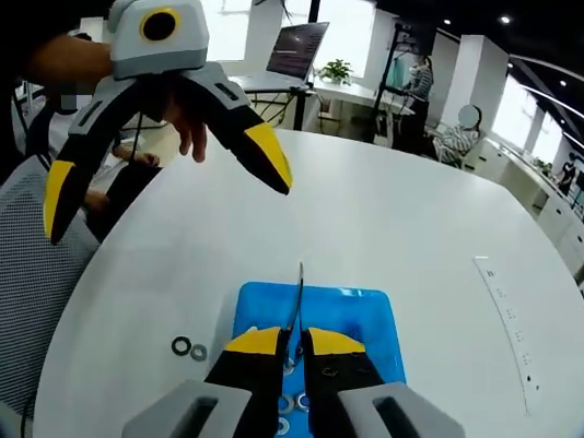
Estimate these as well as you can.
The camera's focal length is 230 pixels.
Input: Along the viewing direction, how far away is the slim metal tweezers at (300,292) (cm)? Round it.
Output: ~17 centimetres
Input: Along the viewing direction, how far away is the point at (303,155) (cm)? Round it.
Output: ~50 centimetres
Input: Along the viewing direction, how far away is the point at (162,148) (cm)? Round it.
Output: ~221 centimetres
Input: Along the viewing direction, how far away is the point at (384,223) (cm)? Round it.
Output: ~35 centimetres
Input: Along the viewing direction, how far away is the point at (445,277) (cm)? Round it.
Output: ~27 centimetres
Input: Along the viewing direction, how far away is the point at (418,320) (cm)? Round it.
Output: ~21 centimetres
